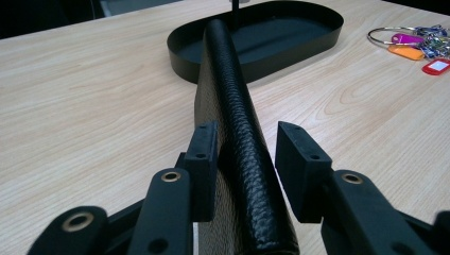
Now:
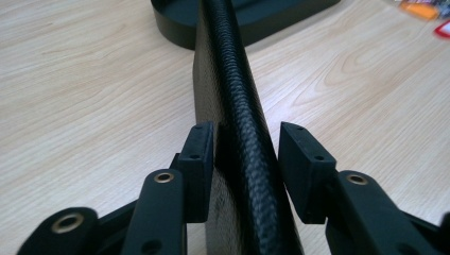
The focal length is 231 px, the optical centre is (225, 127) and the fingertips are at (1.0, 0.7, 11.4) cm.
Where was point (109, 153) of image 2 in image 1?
[122, 173]
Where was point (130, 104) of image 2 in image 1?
[144, 130]
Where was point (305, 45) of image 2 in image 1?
[304, 80]
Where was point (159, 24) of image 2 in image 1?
[173, 64]
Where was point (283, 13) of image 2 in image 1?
[284, 53]
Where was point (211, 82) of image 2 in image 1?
[212, 98]
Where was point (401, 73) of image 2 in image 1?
[396, 104]
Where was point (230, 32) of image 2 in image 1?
[230, 60]
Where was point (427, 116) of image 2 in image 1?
[425, 141]
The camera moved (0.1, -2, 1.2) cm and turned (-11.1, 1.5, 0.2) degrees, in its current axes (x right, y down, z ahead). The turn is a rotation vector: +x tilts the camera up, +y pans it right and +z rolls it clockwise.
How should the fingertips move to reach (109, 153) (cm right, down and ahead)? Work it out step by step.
Match in image 1: (122, 173)
Lens distortion: small
Corrected for the turn = (122, 173) rotated by (11.1, -1.5, -0.2) degrees = (117, 128)
Parallax in y = 128 − 153 = -25 px
Pixels from centre = 128 − 127 = 1 px
Depth = (focal length × move down − pixels from centre × move ahead) / parallax = (231 × (-2) − 1 × 1.2) / (-25) = (-462 − 1.2) / (-25) = -463.2 / (-25) = 18.5 cm
Right of the camera = (x − centre x) × depth / focal length = (109 − 225) × 18.5 / 231 = -9.3 cm
Down from the camera = (y − centre y) × depth / focal length = (153 − 127) × 18.5 / 231 = 2.1 cm
Offset = (right, down, depth) − fingertips = (-9.3, 2.1, 18.5) − (1.0, 0.7, 11.4) = (-10.3, 1.4, 7.1) cm
Would the fingertips close on that exact spot? no
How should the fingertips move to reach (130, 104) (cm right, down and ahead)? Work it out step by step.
Match in image 1: (144, 130)
Lens distortion: small
Corrected for the turn = (144, 130) rotated by (11.1, -1.5, -0.2) degrees = (136, 85)
Parallax in y = 85 − 104 = -19 px
Pixels from centre = 85 − 127 = -42 px
Depth = (focal length × move down − pixels from centre × move ahead) / parallax = (231 × (-2) − (-42) × 1.2) / (-19) = (-462 − (-50.4)) / (-19) = -411.6 / (-19) = 21.7 cm
Right of the camera = (x − centre x) × depth / focal length = (130 − 225) × 21.7 / 231 = -8.9 cm
Down from the camera = (y − centre y) × depth / focal length = (104 − 127) × 21.7 / 231 = -2.2 cm
Offset = (right, down, depth) − fingertips = (-8.9, -2.2, 21.7) − (1.0, 0.7, 11.4) = (-9.9, -2.9, 10.3) cm
Would the fingertips close on that exact spot? no
